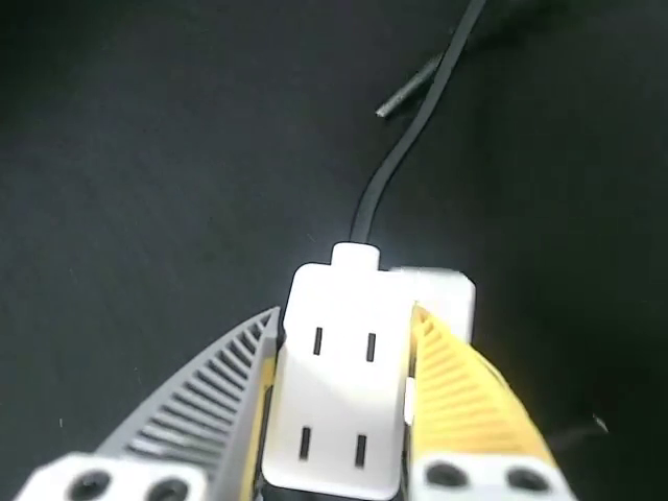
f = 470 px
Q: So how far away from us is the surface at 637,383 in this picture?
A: 6.8 in
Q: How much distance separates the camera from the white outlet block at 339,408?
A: 4.4 in
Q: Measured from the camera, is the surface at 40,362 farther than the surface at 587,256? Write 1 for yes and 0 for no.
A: 1
